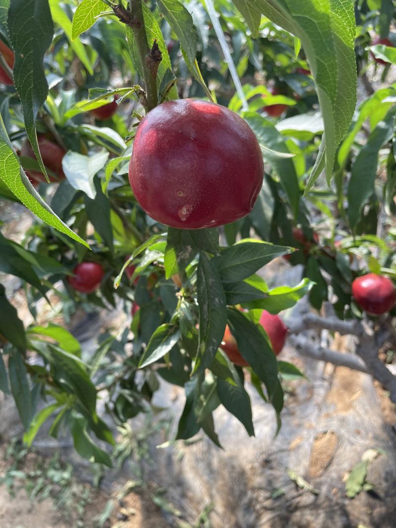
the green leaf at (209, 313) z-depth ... 475 mm
